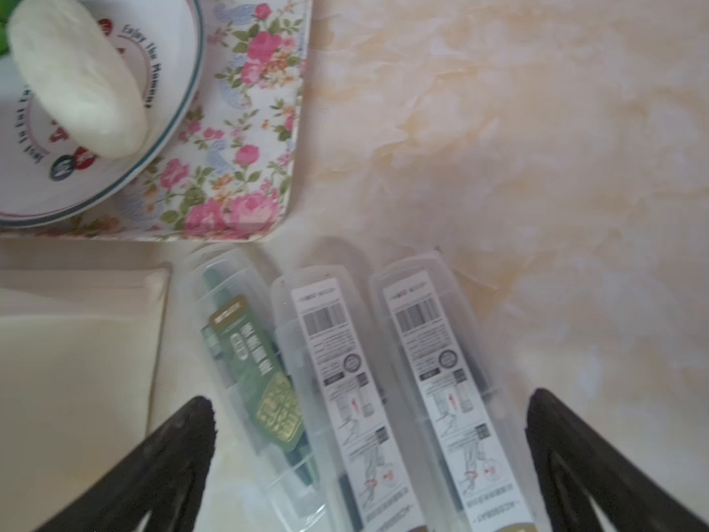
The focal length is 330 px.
How far must I translate sideways so my jaws align with the plate at <13, 171>?
A. right by 24.6 cm
B. left by 24.6 cm
B.
Robot self-check: advance 30 cm in gripper direction; still short of the plate at <13, 171>?
A. No
B. Yes
A.
What's the vertical misalignment between the gripper heading and the plate at <13, 171>, seen in the wrist cam?
Up by 1.7 cm
